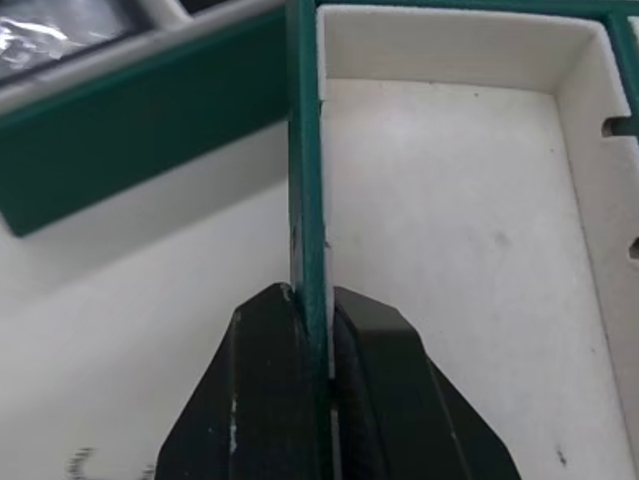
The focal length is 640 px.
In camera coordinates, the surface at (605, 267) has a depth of 12 cm.
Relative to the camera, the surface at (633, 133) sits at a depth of 12 cm.
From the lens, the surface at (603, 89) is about 13 cm away.
